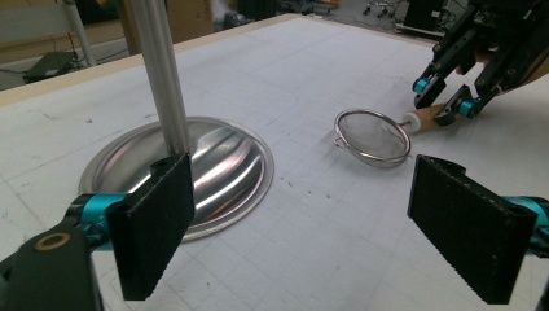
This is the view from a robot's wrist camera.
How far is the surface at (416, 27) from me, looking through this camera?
approximately 115.7 in

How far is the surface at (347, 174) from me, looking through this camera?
approximately 9.2 in

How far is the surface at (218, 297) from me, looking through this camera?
approximately 6.0 in

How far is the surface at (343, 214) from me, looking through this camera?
approximately 7.9 in

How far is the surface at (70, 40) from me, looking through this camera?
approximately 73.7 in

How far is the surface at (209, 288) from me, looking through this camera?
approximately 6.1 in

